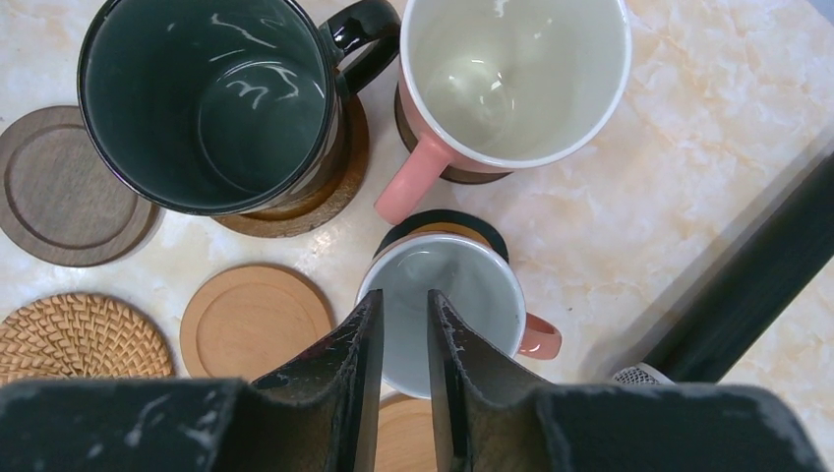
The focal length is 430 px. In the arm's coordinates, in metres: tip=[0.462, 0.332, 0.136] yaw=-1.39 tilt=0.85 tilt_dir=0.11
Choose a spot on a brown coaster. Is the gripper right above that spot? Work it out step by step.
Brown coaster: pixel (77, 334)
Where the gripper would land: (394, 268)
Error right in the picture ~ -0.183 m
Error up in the picture ~ -0.039 m
Picture right, in the arm's axes = (cos(yaw), sin(yaw)) = (cos(-1.39), sin(-1.39)) = (0.180, -0.984)
Picture up, in the arm's axes = (-sin(yaw), cos(yaw)) = (0.984, 0.180)
Move = error right * picture right + error up * picture up = -0.183 * (0.180, -0.984) + (-0.039) * (0.984, 0.180) = (-0.071, 0.173) m
Goal = tip + move = (0.462, 0.332) + (-0.071, 0.173) = (0.391, 0.505) m
Distance to move = sqrt((-0.071)**2 + 0.173**2) = 0.187 m
Lined up (within 0.02 m)? 0.187 >= 0.02, so no
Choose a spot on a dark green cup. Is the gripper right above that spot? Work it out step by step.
Dark green cup: pixel (215, 90)
Where the gripper would land: (394, 268)
Error right in the picture ~ -0.097 m
Error up in the picture ~ 0.097 m
Picture right, in the arm's axes = (cos(yaw), sin(yaw)) = (cos(-1.39), sin(-1.39)) = (0.180, -0.984)
Picture up, in the arm's axes = (-sin(yaw), cos(yaw)) = (0.984, 0.180)
Move = error right * picture right + error up * picture up = -0.097 * (0.180, -0.984) + 0.097 * (0.984, 0.180) = (0.078, 0.113) m
Goal = tip + move = (0.462, 0.332) + (0.078, 0.113) = (0.540, 0.445) m
Distance to move = sqrt(0.078**2 + 0.113**2) = 0.137 m
Lined up (within 0.02 m)? 0.137 >= 0.02, so no
